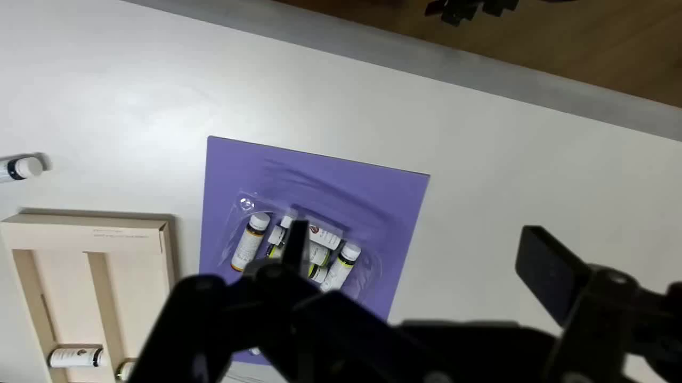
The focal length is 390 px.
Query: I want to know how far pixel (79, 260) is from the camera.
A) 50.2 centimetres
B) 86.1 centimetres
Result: A
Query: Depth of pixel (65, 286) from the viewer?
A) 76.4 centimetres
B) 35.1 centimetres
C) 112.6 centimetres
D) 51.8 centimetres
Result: D
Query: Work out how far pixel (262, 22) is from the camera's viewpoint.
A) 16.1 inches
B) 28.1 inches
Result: A
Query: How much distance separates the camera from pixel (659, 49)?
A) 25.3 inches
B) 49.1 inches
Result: B
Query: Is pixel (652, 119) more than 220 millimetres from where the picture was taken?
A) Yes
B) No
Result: A
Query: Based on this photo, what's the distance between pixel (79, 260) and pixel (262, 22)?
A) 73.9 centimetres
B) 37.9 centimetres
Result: B
